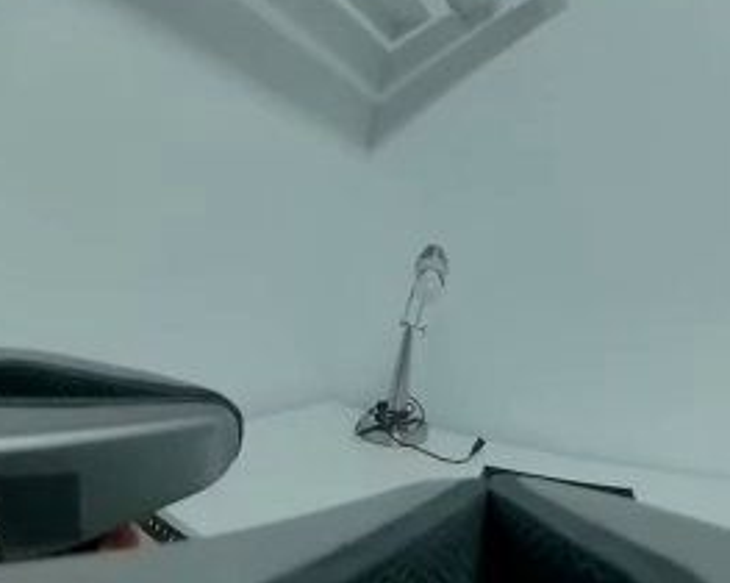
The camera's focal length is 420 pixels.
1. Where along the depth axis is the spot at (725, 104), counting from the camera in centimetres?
About 64.7 cm
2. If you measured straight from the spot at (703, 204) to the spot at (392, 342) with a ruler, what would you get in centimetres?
About 82.1 cm
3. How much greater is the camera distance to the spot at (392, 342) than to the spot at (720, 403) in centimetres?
About 45.9 cm
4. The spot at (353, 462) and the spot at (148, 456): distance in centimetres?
About 70.3 cm
